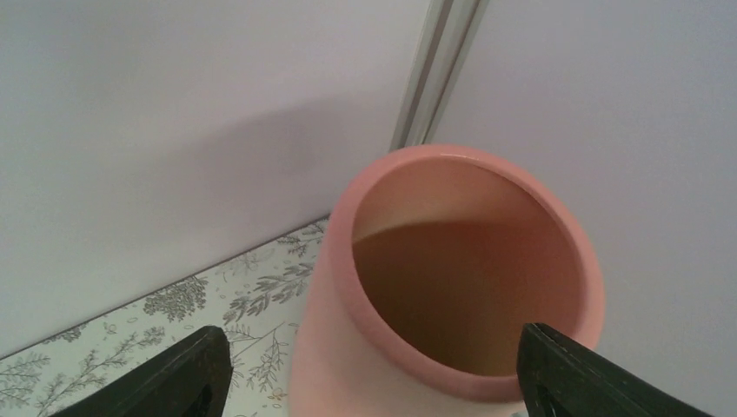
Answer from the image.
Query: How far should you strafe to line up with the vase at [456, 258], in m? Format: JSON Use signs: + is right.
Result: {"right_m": 0.035}
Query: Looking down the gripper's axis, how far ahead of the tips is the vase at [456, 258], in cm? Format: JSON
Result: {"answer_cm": 7.3}
